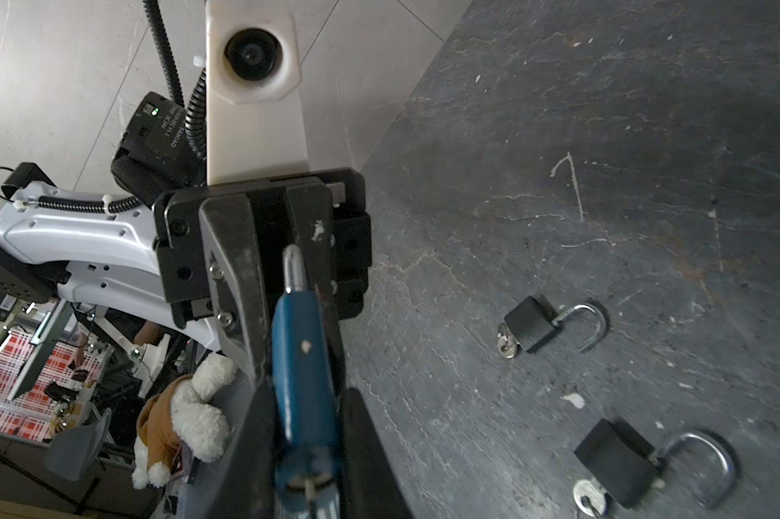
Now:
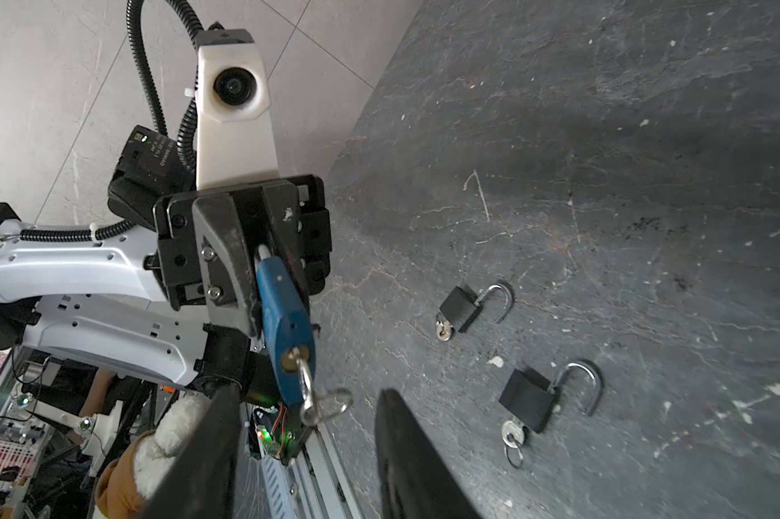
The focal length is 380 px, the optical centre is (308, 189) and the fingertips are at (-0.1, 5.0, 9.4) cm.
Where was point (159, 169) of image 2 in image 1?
[169, 151]
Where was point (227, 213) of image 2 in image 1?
[241, 224]
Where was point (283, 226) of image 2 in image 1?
[310, 247]
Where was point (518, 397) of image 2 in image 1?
[601, 454]
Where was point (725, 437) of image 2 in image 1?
out of view
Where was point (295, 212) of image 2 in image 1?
[326, 225]
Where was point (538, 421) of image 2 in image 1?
[628, 492]
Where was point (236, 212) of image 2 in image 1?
[253, 221]
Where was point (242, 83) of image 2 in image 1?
[263, 50]
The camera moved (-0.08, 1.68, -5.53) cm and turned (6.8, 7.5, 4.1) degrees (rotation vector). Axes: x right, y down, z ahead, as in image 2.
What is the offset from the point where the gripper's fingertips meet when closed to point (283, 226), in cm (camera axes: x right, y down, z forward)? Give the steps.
In image 1: (310, 247)
Lens distortion: small
Without the rotation = (310, 247) rotated by (-6.8, -7.5, -4.1) degrees = (265, 296)
Disparity in y = 296 - 226 = 70 px
Pixels from centre = 296 - 189 = 107 px
Depth = (focal length * move down - pixels from centre * move ahead) / disparity = (380 * 1.68 - 107 * (-5.53)) / 70 = (638.4 - (-591.71)) / 70 = 1230.11 / 70 = 17.6 cm
Right of the camera = (x - centre x) * depth / focal length = (283 - 308) * 17.6 / 380 = -1.2 cm
Down from the camera = (y - centre y) * depth / focal length = (226 - 189) * 17.6 / 380 = 1.7 cm
Offset = (right, down, depth) - fingertips = (-1.2, 1.7, 17.6) - (-0.1, 5.0, 9.4) = (-1.1, -3.3, 8.2) cm
Is that point where the fingertips would close? no
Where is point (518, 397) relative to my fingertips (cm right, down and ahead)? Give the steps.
In image 1: (601, 454)
Lens distortion: small
Without the rotation = (601, 454) rotated by (-6.8, -7.5, -4.1) degrees = (568, 477)
Disparity in y = 477 - 397 = 80 px
Pixels from centre = 477 - 189 = 288 px
Depth = (focal length * move down - pixels from centre * move ahead) / disparity = (380 * 1.68 - 288 * (-5.53)) / 80 = (638.4 - (-1592.64)) / 80 = 2231.04 / 80 = 27.9 cm
Right of the camera ≈ 15.5 cm
Down from the camera ≈ 14.4 cm
Offset = (right, down, depth) - fingertips = (15.5, 14.4, 27.9) - (-0.1, 5.0, 9.4) = (15.6, 9.4, 18.5) cm
Is that point where the fingertips would close? no
